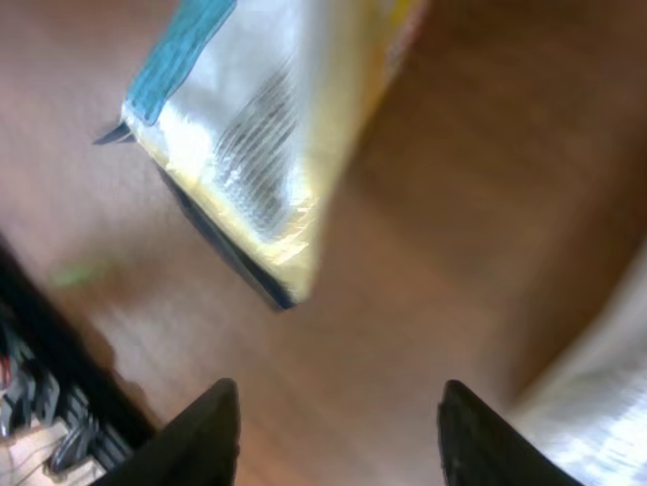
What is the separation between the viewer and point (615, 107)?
0.144m

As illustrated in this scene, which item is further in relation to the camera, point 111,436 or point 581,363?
point 111,436

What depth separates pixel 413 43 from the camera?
173 millimetres

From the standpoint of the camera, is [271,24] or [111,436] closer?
[271,24]

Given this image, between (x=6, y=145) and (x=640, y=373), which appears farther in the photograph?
(x=6, y=145)

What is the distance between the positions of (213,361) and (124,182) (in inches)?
5.09

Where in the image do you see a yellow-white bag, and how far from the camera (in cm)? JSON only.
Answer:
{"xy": [247, 135], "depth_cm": 16.0}

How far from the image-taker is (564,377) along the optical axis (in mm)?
174

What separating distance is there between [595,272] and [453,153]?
70mm

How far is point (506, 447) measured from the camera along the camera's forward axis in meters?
0.064

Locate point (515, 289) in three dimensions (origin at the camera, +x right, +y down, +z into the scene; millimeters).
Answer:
(79, 19, 176)

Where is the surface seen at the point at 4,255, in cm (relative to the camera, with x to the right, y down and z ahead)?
(-28.9, 1.2, 40.3)

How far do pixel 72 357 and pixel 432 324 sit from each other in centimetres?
31.9

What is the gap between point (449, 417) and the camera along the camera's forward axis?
0.281 feet

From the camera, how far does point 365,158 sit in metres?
0.196

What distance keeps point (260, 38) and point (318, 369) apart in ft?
0.552

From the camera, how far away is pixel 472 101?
16.7cm

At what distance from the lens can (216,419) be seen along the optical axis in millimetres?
79
